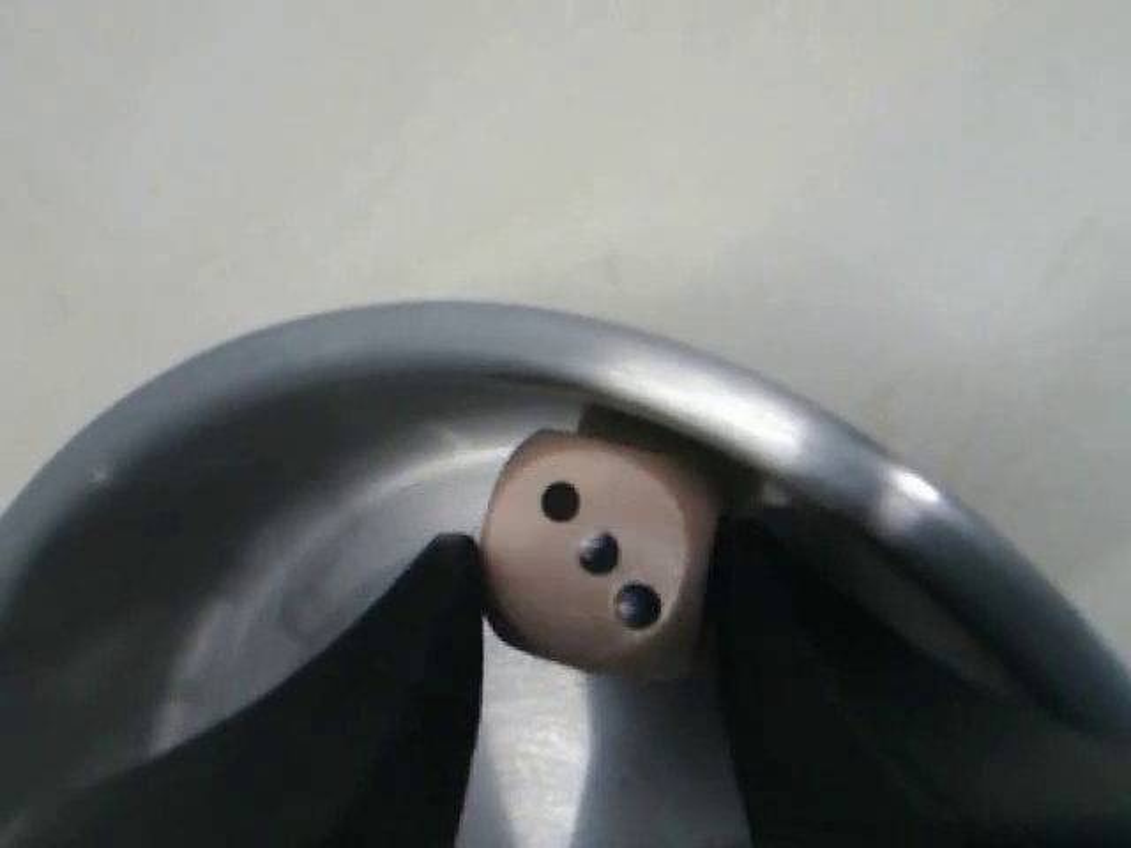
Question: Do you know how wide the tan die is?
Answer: Roughly 2.8 centimetres.

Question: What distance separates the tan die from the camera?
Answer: Roughly 10.6 centimetres.

